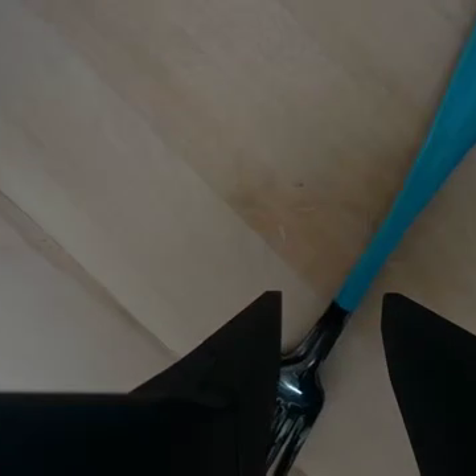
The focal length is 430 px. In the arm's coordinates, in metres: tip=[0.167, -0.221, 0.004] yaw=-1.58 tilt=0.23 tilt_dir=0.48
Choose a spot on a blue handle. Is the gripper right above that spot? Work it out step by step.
Blue handle: at (455, 132)
Spot straight below the gripper: (341, 297)
Gap right in the image: about 0.030 m
Gap up in the image: about 0.046 m
Image right, in the arm's axes = (cos(yaw), sin(yaw)) = (cos(-1.58), sin(-1.58)) = (-0.009, -1.000)
Image up, in the arm's axes = (-sin(yaw), cos(yaw)) = (1.000, -0.009)
Move = gap right * image right + gap up * image up = 0.030 * (-0.009, -1.000) + 0.046 * (1.000, -0.009) = (0.046, -0.030) m
Goal = tip + move = (0.167, -0.221) + (0.046, -0.030) = (0.213, -0.251) m
Length of the move = sqrt(0.046^2 + (-0.030)^2) = 0.055 m
Lined up (within 0.02 m)? 0.055 >= 0.02, so no
